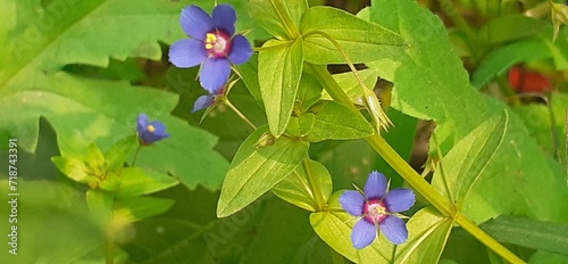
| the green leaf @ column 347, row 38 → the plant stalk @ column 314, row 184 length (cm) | 3 |
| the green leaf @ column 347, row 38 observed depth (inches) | 6 |
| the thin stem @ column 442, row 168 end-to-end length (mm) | 11 |
